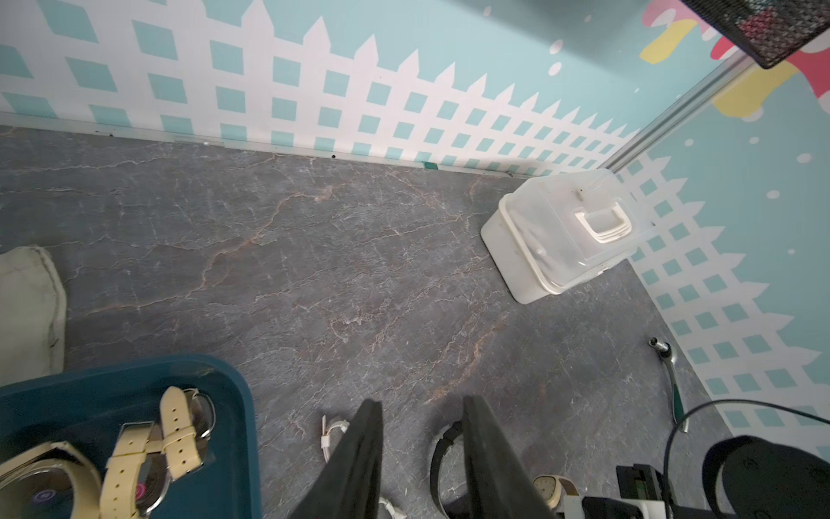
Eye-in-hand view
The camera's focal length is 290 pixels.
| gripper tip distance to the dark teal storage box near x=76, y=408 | 26.9 cm. |
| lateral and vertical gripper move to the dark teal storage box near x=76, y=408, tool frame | 24.1 cm to the left, 9.6 cm down. |
